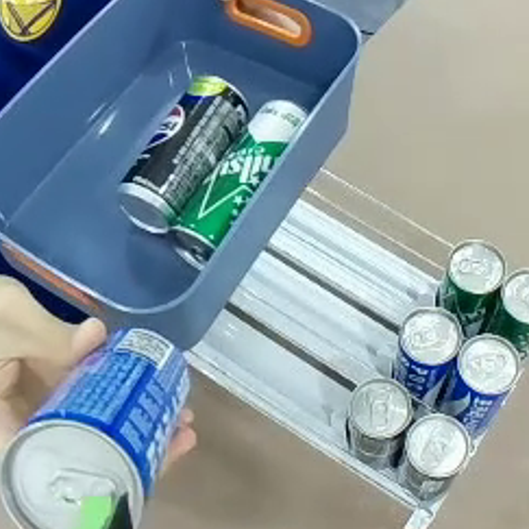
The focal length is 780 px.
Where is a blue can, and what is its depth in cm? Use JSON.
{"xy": [432, 334], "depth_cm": 63.2}
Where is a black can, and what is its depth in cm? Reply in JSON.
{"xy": [203, 122], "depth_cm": 56.8}
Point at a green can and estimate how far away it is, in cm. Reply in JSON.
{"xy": [214, 210], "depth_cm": 54.7}
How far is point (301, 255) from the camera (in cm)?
81.6
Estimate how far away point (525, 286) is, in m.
0.654
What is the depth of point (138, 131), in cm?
62.6
